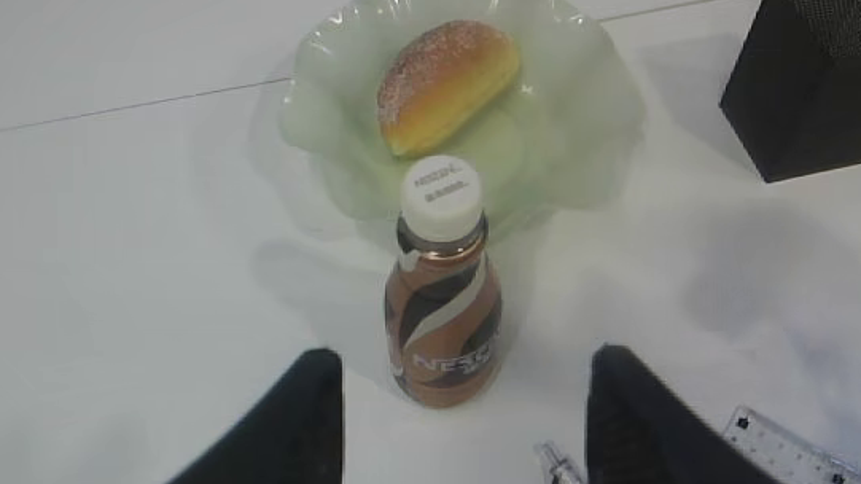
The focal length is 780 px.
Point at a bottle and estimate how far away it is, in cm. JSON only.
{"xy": [441, 301], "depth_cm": 33.3}
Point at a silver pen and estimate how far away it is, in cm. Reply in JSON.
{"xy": [565, 481], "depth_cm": 38.7}
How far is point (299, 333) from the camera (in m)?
0.442
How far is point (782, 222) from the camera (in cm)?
48.9
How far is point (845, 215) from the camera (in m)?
0.491
